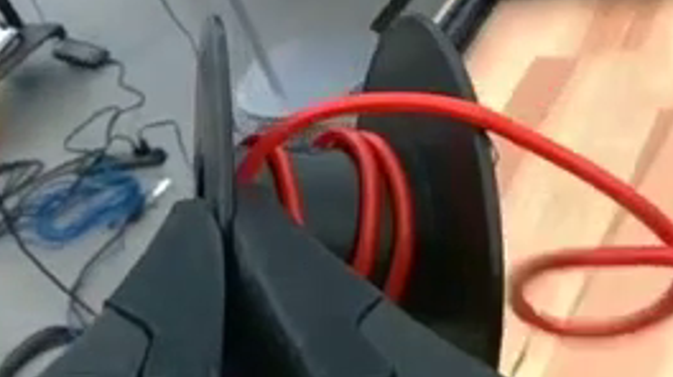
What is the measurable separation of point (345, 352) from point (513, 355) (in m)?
0.358

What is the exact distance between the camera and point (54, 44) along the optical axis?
281.0 centimetres

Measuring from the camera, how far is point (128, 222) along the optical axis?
1936 mm

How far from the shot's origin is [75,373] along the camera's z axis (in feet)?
0.196

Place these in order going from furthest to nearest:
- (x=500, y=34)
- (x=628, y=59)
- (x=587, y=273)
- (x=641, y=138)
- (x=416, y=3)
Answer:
(x=416, y=3)
(x=500, y=34)
(x=628, y=59)
(x=641, y=138)
(x=587, y=273)

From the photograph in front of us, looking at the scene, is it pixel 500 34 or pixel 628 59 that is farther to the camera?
pixel 500 34

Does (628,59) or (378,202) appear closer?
(378,202)

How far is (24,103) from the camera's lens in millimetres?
2678

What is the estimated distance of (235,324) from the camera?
3.45 inches

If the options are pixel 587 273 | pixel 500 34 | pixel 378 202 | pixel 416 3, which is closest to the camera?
pixel 378 202

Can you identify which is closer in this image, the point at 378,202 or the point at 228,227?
the point at 228,227

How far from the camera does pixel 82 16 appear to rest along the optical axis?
10.171 feet

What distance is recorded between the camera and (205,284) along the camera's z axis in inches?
3.05

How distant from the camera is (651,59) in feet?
1.758

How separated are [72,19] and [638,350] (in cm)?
304.0

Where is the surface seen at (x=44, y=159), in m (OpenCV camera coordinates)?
(-0.853, -0.079, 2.328)

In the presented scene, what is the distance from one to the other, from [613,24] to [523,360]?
10.47 inches

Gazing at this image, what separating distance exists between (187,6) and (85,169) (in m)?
0.897

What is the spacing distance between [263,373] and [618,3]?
560mm

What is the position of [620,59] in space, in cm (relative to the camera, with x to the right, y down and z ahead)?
(16.9, -8.0, 54.5)

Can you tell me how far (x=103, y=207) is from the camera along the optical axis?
2016mm

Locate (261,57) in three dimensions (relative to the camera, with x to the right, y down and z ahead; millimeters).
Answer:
(-195, -338, 2126)

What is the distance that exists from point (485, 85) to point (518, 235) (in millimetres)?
142
